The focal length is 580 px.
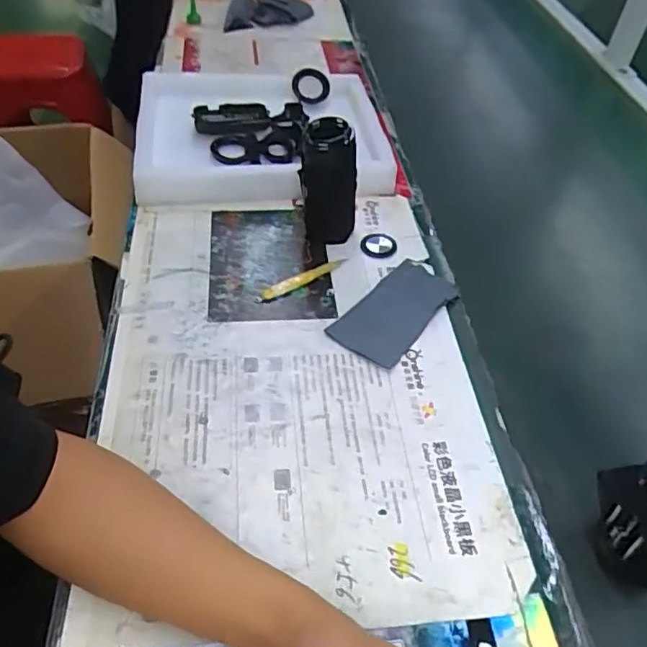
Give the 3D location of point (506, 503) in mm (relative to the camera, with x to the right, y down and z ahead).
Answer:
(162, 160, 510)

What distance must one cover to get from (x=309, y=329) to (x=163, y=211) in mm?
282

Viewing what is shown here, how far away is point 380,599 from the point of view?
0.450 metres

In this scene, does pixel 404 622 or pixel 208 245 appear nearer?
pixel 404 622

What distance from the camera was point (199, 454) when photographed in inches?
20.79

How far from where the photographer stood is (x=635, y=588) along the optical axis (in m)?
0.480

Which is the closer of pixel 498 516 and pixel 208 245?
pixel 498 516

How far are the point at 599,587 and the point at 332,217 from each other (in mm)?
501

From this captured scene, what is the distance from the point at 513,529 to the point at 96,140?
896 mm

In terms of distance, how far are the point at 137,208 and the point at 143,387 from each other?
288mm

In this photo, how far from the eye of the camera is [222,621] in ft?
1.294

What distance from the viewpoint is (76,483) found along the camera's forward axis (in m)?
0.418

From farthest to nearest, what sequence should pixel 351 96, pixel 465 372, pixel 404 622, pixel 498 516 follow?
pixel 351 96
pixel 465 372
pixel 498 516
pixel 404 622

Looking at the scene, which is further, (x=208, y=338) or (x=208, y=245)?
(x=208, y=245)

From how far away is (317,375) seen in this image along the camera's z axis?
60.0 centimetres

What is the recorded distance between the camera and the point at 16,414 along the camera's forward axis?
1.398ft

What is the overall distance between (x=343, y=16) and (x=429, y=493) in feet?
3.812

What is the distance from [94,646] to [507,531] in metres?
0.337

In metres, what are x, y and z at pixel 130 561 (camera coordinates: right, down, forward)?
(-0.134, 0.165, 0.400)

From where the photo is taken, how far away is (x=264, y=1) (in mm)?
1218

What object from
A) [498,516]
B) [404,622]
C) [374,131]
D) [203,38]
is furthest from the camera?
[203,38]

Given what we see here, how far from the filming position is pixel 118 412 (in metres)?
0.548

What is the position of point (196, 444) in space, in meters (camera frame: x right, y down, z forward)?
(-0.118, 0.113, 0.536)
